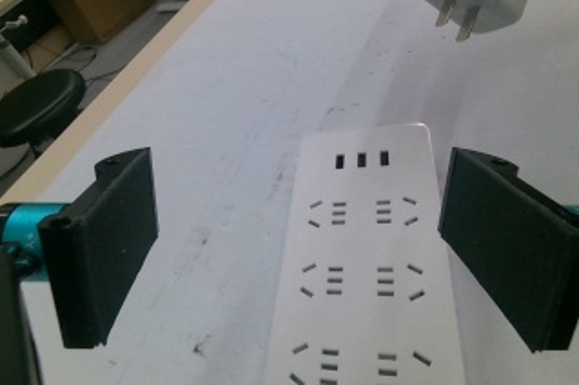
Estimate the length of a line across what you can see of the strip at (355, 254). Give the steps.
Physical size ≈ 8.4 cm
Opposite edges: (284, 254), (445, 254)
Apparent size = 445 − 284 = 161 px
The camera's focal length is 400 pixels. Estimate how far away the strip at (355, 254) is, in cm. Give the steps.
Depth = focal length × physical size / apparent size = 400 × 8.4 / 161 = 20.9 cm
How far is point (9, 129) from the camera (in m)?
1.04
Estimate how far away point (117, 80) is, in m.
0.52
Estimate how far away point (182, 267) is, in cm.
27.6
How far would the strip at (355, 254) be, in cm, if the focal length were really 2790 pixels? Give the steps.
Depth = focal length × physical size / apparent size = 2790 × 8.4 / 161 = 145.6 cm
